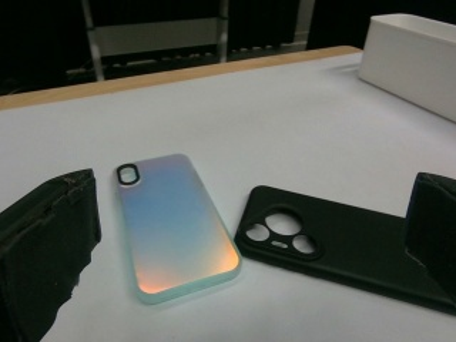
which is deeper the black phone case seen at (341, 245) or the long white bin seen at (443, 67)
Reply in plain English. Between the long white bin seen at (443, 67) and the black phone case seen at (341, 245), the one that lies farther from the camera is the long white bin.
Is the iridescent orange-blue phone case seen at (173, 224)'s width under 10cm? yep
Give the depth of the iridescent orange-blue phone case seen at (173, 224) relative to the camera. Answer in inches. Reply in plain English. The estimated depth of the iridescent orange-blue phone case seen at (173, 224) from the camera is 9.4in.
